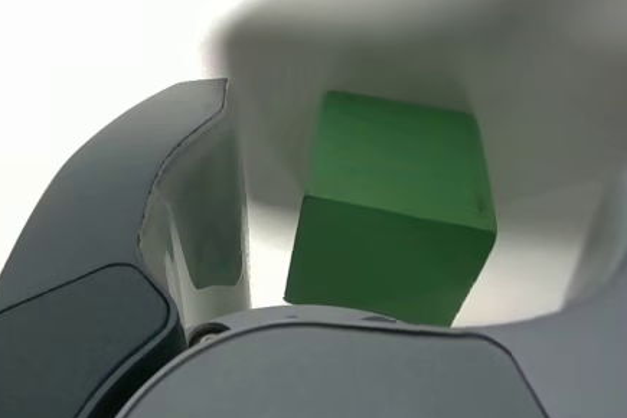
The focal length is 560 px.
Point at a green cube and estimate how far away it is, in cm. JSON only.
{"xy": [397, 232], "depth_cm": 11.7}
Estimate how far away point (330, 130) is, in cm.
13.4
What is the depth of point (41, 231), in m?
0.082
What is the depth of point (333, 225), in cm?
11.9
